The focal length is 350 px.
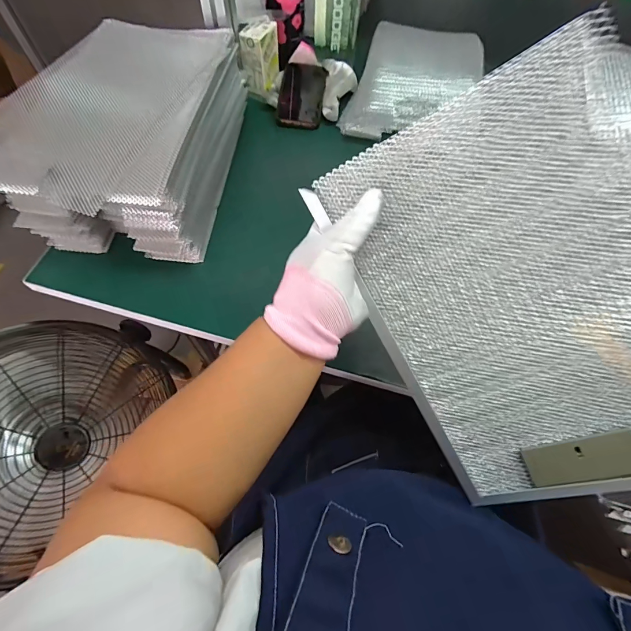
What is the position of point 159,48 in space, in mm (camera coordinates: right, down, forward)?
(-258, -441, 576)

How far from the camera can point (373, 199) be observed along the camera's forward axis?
0.265 metres

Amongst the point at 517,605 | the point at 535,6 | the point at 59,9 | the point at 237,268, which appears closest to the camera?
the point at 517,605

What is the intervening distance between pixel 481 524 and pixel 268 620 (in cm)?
20.2

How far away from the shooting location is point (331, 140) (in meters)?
0.638

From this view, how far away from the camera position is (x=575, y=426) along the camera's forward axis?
0.290 meters

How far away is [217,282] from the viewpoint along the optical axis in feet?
1.771

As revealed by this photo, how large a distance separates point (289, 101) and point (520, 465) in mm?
828

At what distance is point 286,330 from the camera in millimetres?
259

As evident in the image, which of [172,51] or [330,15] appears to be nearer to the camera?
[172,51]

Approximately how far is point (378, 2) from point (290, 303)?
110.4 cm

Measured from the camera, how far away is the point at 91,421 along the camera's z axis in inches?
26.20

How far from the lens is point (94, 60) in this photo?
554 millimetres

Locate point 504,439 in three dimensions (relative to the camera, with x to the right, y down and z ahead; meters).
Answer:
(0.168, 0.111, 0.311)

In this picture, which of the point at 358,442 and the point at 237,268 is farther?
the point at 237,268

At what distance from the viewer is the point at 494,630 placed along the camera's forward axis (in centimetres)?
18.1

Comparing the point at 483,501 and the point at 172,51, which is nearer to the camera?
the point at 483,501

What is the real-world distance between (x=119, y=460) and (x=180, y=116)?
412mm

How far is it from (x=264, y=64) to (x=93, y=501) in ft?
2.258

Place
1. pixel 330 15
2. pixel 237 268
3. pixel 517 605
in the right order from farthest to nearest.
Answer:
pixel 330 15 > pixel 237 268 > pixel 517 605

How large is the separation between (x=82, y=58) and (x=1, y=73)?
188.8 cm

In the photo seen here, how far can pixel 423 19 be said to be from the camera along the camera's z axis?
97.3 cm

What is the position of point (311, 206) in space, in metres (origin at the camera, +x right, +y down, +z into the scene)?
(-0.004, -0.091, 0.291)
